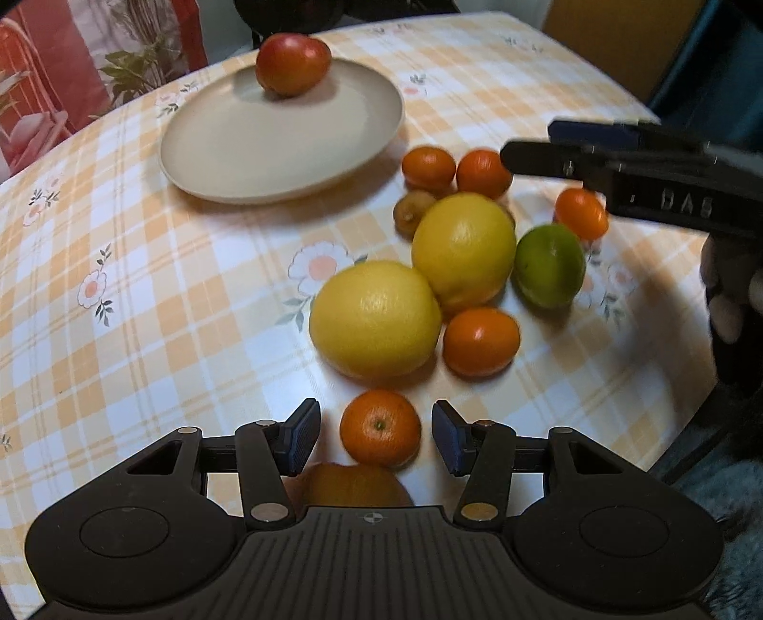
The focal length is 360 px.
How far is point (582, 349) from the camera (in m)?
0.199
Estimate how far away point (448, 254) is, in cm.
16.9
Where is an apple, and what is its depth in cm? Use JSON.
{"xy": [292, 63], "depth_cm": 23.1}
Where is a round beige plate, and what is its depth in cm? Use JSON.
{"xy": [237, 145], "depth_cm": 24.7}
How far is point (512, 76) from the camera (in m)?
0.312
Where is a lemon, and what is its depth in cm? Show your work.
Location: (375, 317)
Edge pixels: (314, 344), (435, 299)
Size in pixels = √((435 - 314)² + (344 - 299)²) = 129 px
Physical size ≈ 6.0 cm
Depth = focal length × physical size / size in pixels = 360 × 6.0 / 129 = 16.7 cm
